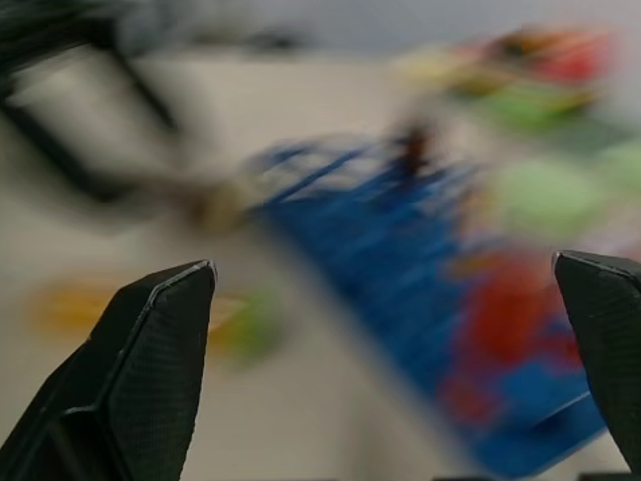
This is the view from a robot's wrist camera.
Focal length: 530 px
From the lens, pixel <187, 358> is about 8.6 centimetres away.
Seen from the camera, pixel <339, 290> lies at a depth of 25.9 centimetres.
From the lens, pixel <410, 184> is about 33.1 centimetres away.
